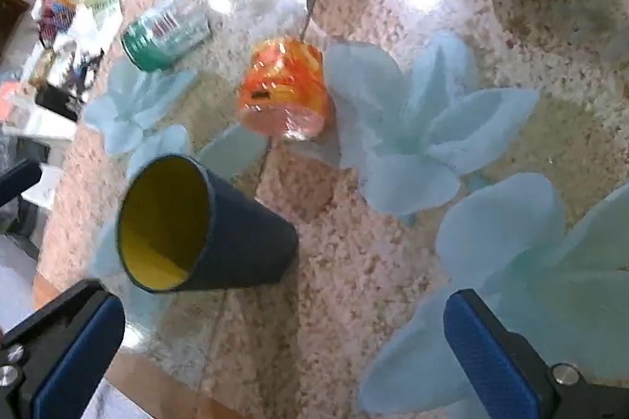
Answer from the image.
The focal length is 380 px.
Q1. Is the cup positioned on the right or on the left of the orange jar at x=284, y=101, as seen in the image?
A1. Left.

Q2. With the gripper camera view in mind, would the orange jar be narrower than 8 cm?
A2. Yes.

Q3. What vertical direction in the picture is the cup from the orange jar, up or down?
A3. Down.

